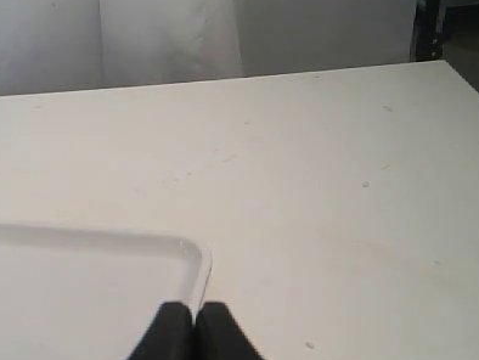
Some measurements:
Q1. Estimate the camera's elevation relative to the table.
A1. about 26.5 cm

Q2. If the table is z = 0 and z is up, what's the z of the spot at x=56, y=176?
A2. about 0.0 cm

